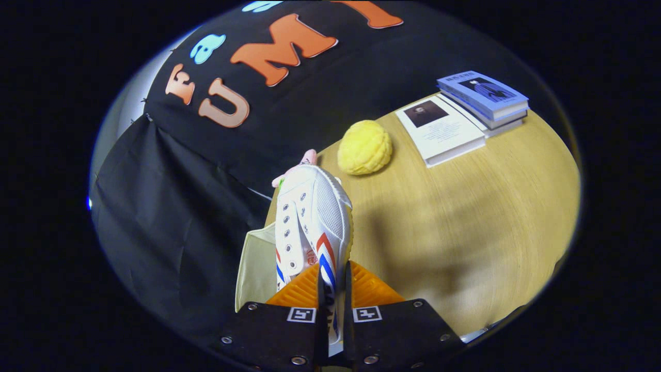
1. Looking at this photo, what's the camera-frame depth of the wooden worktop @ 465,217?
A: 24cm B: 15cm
A
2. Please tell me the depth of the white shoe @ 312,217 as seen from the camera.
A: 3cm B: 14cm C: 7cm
B
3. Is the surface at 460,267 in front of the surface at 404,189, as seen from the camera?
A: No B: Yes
B
